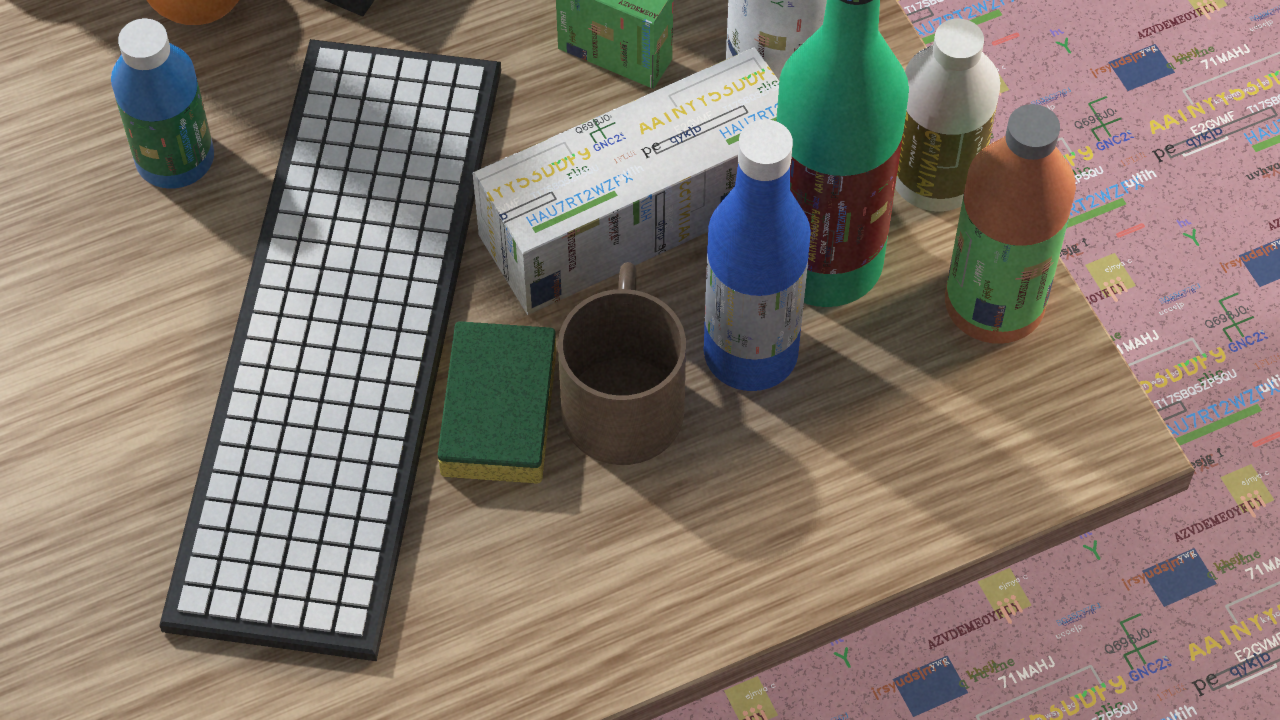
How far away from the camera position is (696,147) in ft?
5.475

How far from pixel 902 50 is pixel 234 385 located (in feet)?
1.660

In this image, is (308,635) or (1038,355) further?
(1038,355)

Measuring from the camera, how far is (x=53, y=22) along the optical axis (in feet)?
5.939

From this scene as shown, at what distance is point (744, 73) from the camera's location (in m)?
1.697

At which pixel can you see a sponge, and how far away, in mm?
[497, 402], 1632 mm

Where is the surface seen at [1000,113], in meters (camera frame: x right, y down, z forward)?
(0.368, -0.252, 2.719)

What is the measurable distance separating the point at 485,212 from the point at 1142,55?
1.263 meters

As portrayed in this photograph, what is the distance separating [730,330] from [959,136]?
195 millimetres

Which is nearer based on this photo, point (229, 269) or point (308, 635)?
point (308, 635)

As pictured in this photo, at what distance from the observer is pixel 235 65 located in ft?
5.880

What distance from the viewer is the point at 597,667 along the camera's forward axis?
5.164 ft

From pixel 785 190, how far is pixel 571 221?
0.182 m

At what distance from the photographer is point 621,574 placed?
1604mm

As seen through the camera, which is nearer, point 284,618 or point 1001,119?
point 284,618

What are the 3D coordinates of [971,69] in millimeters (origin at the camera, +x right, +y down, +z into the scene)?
(203, -178, 1630)

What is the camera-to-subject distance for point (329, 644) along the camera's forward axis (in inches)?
61.67

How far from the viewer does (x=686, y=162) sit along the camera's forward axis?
1663 mm
